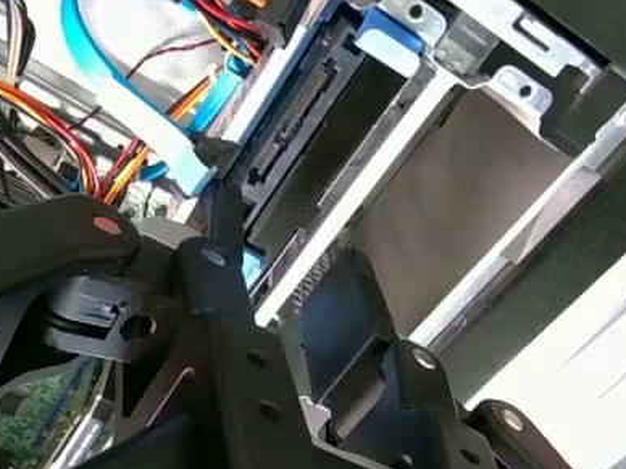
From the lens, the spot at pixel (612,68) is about 0.162 metres away.
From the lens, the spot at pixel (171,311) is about 0.106 metres away.
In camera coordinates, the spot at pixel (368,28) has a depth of 0.161 metres.
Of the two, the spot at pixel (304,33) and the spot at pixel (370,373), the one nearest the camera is the spot at pixel (370,373).
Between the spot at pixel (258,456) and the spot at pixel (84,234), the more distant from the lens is the spot at pixel (84,234).
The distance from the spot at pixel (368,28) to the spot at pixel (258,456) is 0.119 metres.
